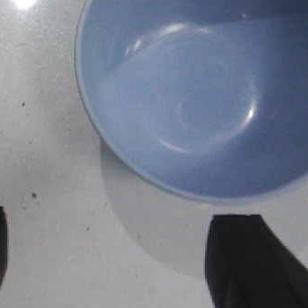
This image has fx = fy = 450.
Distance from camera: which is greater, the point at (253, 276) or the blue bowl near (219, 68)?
the blue bowl near (219, 68)
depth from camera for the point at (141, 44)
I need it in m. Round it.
0.26m
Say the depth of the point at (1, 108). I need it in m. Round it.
0.25m
